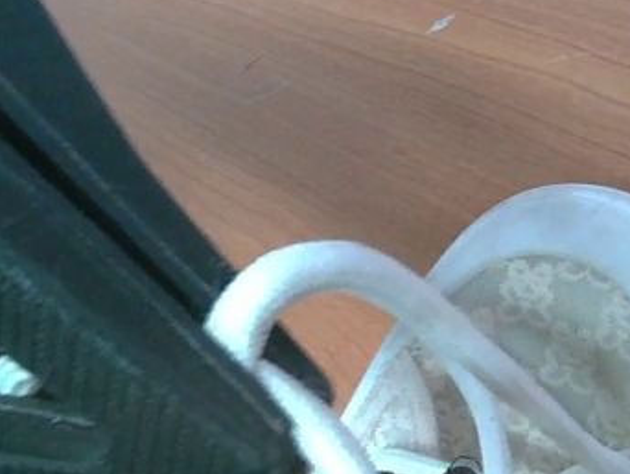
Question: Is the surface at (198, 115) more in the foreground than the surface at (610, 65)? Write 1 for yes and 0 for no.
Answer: 0

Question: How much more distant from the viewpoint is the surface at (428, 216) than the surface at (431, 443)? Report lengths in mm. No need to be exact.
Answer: 103

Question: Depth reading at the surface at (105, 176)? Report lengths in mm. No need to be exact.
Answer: 74

